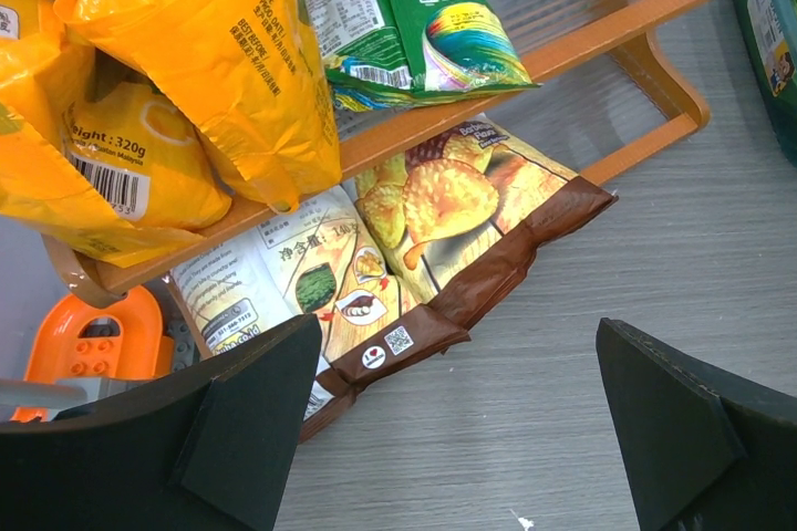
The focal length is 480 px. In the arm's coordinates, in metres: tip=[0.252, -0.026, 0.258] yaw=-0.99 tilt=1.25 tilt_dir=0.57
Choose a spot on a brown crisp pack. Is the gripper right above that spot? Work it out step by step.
Brown crisp pack: at (471, 199)
Going straight down, the gripper lands at: (448, 404)
Offset right in the picture ≈ 0.015 m
Offset up in the picture ≈ 0.135 m
Picture right, in the arm's axes = (cos(yaw), sin(yaw)) = (cos(-0.99), sin(-0.99)) = (0.549, -0.836)
Picture up, in the arm's axes = (-sin(yaw), cos(yaw)) = (0.836, 0.549)
Move = offset right · picture right + offset up · picture up = 0.015 · (0.549, -0.836) + 0.135 · (0.836, 0.549) = (0.121, 0.062) m
New position = tip + move = (0.252, -0.026) + (0.121, 0.062) = (0.373, 0.036) m
Length of the move = √(0.121² + 0.062²) = 0.136 m
Lined up (within 0.02 m)? 0.136 ≥ 0.02, so no
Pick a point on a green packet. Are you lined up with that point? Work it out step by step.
Green packet: at (412, 52)
Going straight down, the gripper lands at: (448, 404)
Offset right in the picture ≈ -0.025 m
Offset up in the picture ≈ 0.178 m
Picture right, in the arm's axes = (cos(yaw), sin(yaw)) = (cos(-0.99), sin(-0.99)) = (0.549, -0.836)
Picture up, in the arm's axes = (-sin(yaw), cos(yaw)) = (0.836, 0.549)
Move = offset right · picture right + offset up · picture up = -0.025 · (0.549, -0.836) + 0.178 · (0.836, 0.549) = (0.135, 0.119) m
New position = tip + move = (0.252, -0.026) + (0.135, 0.119) = (0.387, 0.093) m
Length of the move = √(0.135² + 0.119²) = 0.180 m
Lined up (within 0.02 m)? 0.180 ≥ 0.02, so no
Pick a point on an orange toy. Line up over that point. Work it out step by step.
Orange toy: at (109, 343)
Going straight down, the gripper lands at: (448, 404)
Offset right in the picture ≈ -0.254 m
Offset up in the picture ≈ 0.039 m
Picture right, in the arm's axes = (cos(yaw), sin(yaw)) = (cos(-0.99), sin(-0.99)) = (0.549, -0.836)
Picture up, in the arm's axes = (-sin(yaw), cos(yaw)) = (0.836, 0.549)
Move = offset right · picture right + offset up · picture up = -0.254 · (0.549, -0.836) + 0.039 · (0.836, 0.549) = (-0.107, 0.234) m
New position = tip + move = (0.252, -0.026) + (-0.107, 0.234) = (0.145, 0.208) m
Length of the move = √((-0.107)² + 0.234²) = 0.257 m
Lined up already (within 0.02 m)? 0.257 ≥ 0.02, so no
